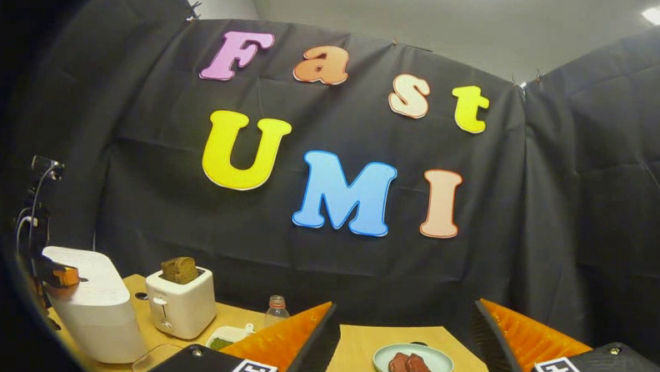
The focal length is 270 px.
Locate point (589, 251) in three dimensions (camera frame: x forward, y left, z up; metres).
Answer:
(0.529, -0.802, -0.245)

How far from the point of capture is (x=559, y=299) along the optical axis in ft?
1.861

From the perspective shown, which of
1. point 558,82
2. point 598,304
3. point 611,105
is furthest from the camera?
point 558,82

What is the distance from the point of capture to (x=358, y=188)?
975mm

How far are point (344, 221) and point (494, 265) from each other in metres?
0.617

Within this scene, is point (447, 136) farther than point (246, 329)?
Yes

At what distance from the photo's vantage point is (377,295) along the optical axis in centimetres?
90.0

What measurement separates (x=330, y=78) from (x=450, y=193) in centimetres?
72.7

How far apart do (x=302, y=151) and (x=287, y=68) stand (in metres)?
0.414

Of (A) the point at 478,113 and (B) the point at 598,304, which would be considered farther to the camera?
(A) the point at 478,113

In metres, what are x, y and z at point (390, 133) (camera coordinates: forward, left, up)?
(1.023, -0.231, 0.238)

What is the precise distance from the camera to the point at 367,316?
0.883 metres

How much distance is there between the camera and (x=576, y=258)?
580mm

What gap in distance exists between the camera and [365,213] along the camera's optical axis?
0.961m

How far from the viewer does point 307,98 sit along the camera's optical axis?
101.8cm

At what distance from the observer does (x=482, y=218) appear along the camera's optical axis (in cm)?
94.6

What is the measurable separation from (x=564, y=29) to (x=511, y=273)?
7.576 feet

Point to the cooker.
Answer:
[87,309]
